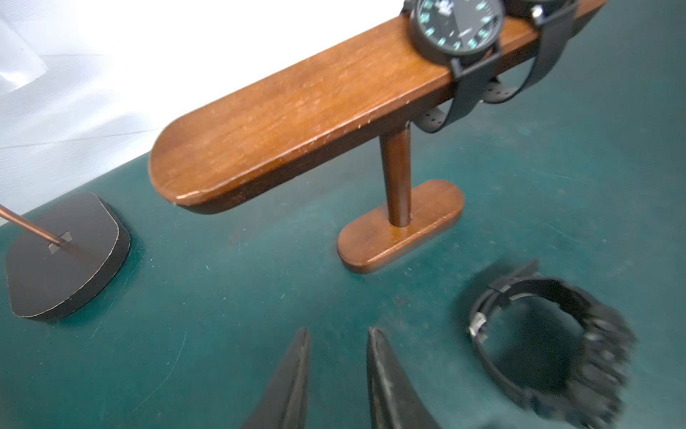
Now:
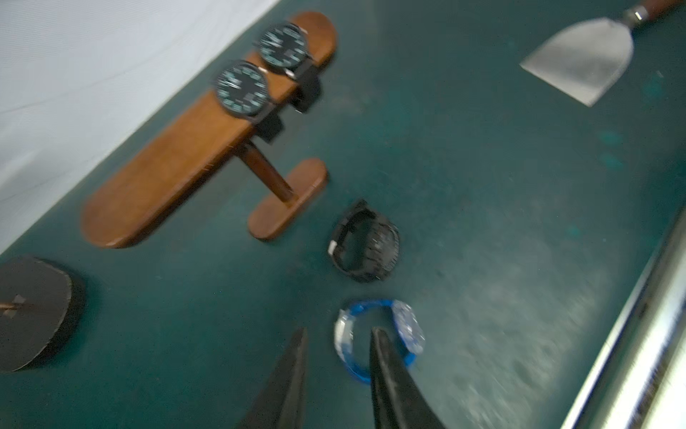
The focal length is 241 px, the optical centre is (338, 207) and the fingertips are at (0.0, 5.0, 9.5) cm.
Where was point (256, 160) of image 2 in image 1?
[402, 150]
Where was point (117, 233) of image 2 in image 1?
[196, 183]
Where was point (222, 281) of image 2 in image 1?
[282, 304]
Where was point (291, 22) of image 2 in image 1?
out of view
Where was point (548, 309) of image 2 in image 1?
out of view
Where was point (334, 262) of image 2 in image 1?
[479, 351]
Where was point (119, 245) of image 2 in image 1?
[190, 203]
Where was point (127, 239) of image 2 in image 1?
[206, 197]
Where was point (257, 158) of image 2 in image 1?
[405, 148]
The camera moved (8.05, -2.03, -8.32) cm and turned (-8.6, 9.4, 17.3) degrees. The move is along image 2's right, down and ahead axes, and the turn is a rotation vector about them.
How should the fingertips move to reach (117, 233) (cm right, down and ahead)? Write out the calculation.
In image 1: (196, 183)
Lens distortion: small
Corrected for the turn = (196, 183) rotated by (8.6, -9.4, -17.3) degrees = (128, 197)
Shift in y = 197 - 233 = -36 px
Pixels from centre = 197 - 207 = -10 px
Depth = (focal length · move down - pixels from centre · move ahead) / shift = (241 · (-2.03) - (-10) · (-8.32)) / (-36) = (-489.23 - 83.2) / (-36) = -572.43 / (-36) = 15.9 cm
Right of the camera ≈ -14.7 cm
Down from the camera ≈ 1.6 cm
Offset = (right, down, depth) - fingertips = (-14.7, 1.6, 15.9) - (0.0, 5.0, 9.5) = (-14.7, -3.4, 6.4) cm
Would the fingertips close on that exact spot? no
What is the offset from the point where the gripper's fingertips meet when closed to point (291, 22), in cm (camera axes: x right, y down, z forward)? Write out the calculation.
In image 1: out of view, so can't triangulate
Estimated depth ≈ 18.0 cm
Right of the camera ≈ -3.5 cm
Down from the camera ≈ -13.0 cm
Offset = (right, down, depth) - fingertips = (-3.5, -13.0, 18.0) - (0.0, 5.0, 9.5) = (-3.5, -18.0, 8.5) cm
Would the fingertips close on that exact spot? no
